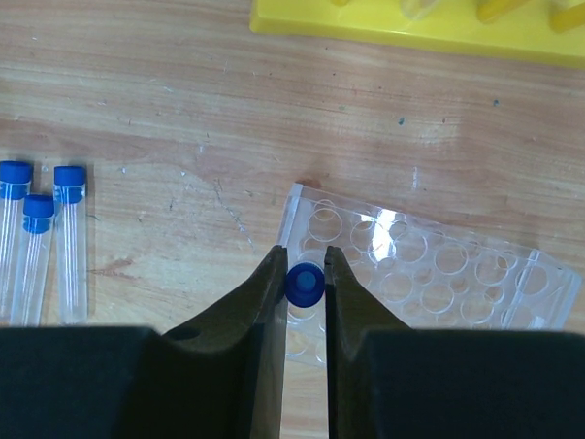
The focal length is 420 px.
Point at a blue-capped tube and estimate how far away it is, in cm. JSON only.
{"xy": [307, 286], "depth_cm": 12.8}
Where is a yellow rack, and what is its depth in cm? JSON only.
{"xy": [499, 31], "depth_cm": 17.9}
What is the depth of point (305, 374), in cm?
22.7
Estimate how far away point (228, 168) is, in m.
0.20
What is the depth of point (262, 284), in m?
0.11
